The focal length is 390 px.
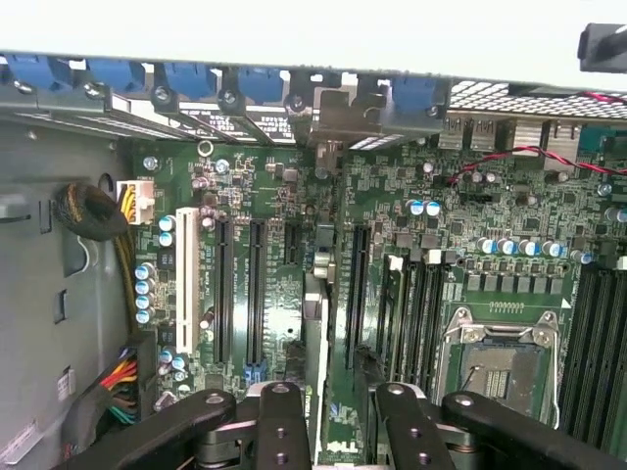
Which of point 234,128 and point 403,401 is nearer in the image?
point 403,401

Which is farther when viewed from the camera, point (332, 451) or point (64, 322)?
point (332, 451)

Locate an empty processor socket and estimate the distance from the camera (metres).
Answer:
(500, 363), 0.245 metres

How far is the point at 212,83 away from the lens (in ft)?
0.35

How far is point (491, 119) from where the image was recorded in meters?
0.20

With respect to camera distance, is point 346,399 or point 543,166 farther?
point 346,399

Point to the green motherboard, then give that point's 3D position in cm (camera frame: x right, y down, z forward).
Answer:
[284, 195], at (-1.7, -2.6, 22.9)

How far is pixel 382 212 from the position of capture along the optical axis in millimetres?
231

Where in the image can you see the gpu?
(315, 334)

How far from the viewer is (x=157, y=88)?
0.11 m

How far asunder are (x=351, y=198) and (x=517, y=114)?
3.77 inches

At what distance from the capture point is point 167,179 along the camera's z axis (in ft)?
0.74

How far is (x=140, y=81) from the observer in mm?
109

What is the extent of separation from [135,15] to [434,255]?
0.603 feet

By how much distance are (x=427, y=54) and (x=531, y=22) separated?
21 mm

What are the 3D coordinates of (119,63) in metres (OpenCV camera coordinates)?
(-0.052, -0.047, 0.102)

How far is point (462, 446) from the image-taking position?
0.09m

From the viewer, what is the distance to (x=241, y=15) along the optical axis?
73 mm

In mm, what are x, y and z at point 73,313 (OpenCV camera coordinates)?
(-117, 36, 187)

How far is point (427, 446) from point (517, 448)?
0.071ft
